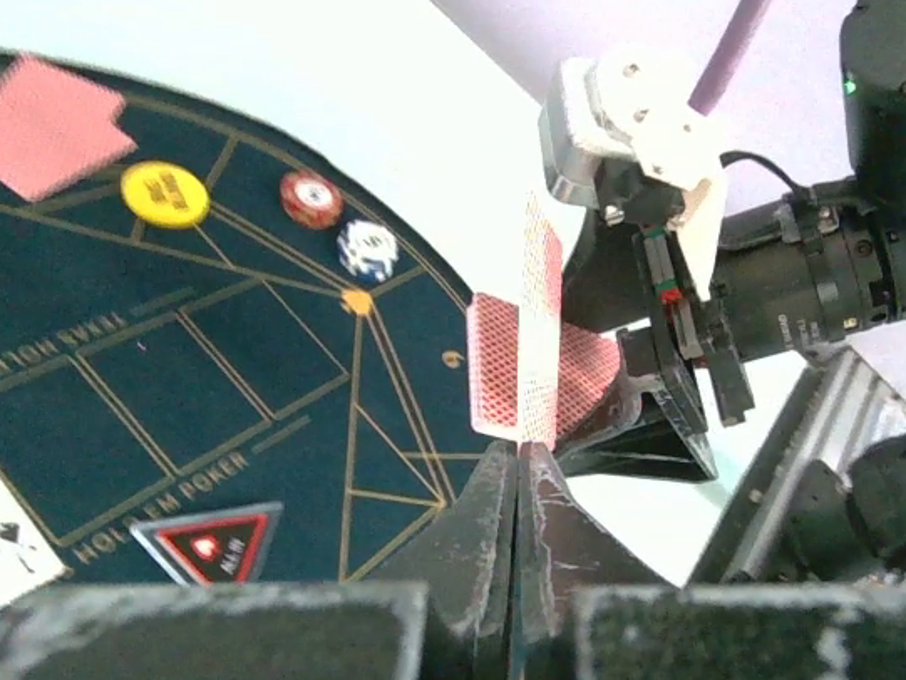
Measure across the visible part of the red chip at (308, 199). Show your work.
Real size ≈ 4.6 cm
Edge pixels: (280, 185), (340, 215)
Apparent size = √((340 - 280)² + (215 - 185)²) = 67 px
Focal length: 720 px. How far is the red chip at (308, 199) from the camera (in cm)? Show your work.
Depth = focal length × real size / apparent size = 720 × 4.6 / 67 = 49.4 cm
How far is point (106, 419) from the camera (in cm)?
37.8
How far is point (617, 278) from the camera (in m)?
0.312
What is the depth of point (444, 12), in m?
0.871
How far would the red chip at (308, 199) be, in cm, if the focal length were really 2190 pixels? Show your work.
Depth = focal length × real size / apparent size = 2190 × 4.6 / 67 = 150.4 cm
